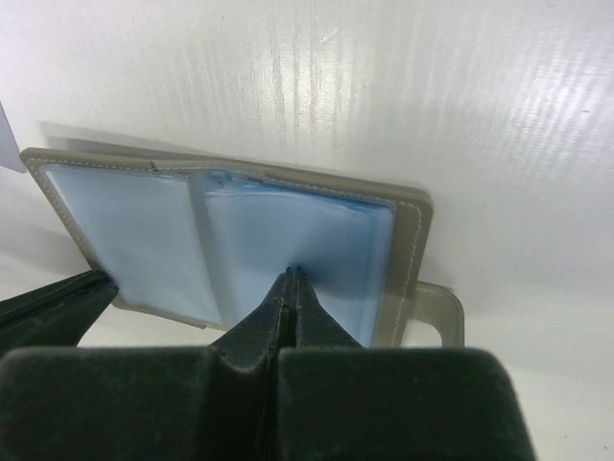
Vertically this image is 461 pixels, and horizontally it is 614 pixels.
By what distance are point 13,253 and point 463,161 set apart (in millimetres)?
261

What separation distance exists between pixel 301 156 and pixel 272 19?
41 mm

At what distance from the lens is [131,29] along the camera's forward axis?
0.118 metres

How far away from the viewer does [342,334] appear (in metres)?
0.086

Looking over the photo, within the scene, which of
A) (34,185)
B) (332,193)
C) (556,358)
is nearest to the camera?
(332,193)

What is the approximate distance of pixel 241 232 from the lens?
146 millimetres

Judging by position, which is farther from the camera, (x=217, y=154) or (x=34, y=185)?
(x=34, y=185)

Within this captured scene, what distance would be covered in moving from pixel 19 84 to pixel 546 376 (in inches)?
9.60

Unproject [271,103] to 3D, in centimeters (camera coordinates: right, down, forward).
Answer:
(-1.2, -4.1, 11.9)

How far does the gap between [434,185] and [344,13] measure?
0.056 m

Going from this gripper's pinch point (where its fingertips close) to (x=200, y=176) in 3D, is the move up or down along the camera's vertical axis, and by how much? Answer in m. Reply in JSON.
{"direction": "up", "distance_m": 0.040}

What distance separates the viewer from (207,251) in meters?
0.158

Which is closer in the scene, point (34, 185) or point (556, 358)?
point (556, 358)

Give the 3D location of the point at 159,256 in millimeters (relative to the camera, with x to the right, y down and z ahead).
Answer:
(-67, 11, 168)

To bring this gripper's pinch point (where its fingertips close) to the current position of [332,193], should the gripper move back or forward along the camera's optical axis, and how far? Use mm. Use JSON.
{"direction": "back", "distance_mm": 22}

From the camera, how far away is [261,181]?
0.133 meters

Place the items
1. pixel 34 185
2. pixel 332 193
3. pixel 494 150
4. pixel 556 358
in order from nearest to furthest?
pixel 494 150
pixel 332 193
pixel 556 358
pixel 34 185

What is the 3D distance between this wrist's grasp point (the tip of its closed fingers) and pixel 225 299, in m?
0.045

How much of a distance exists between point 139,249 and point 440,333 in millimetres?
135

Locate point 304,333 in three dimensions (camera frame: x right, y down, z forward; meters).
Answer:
(-0.001, 0.023, 0.086)

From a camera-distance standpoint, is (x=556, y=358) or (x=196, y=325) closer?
(x=556, y=358)

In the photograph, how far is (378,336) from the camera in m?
0.169

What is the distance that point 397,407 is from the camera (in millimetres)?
31

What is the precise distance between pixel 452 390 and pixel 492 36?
9.1 centimetres

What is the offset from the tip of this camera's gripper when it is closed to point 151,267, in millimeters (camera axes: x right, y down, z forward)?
(-68, -3, 26)

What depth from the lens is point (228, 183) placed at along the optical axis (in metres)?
0.136

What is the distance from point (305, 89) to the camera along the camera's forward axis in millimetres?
113
